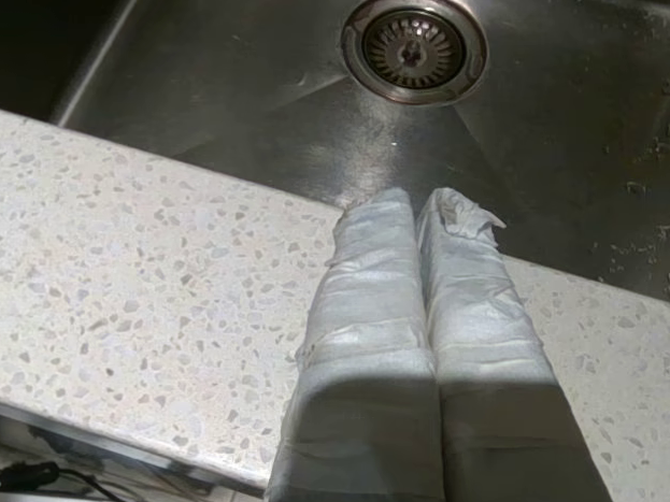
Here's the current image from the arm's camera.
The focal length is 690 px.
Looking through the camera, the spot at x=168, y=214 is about 23.9 cm away.
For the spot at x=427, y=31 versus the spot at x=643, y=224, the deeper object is the spot at x=427, y=31.
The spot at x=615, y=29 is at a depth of 58.4 cm.
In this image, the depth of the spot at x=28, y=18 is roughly 45.4 cm.
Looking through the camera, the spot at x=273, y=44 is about 56.1 cm away.
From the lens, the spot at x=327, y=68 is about 55.3 cm away.
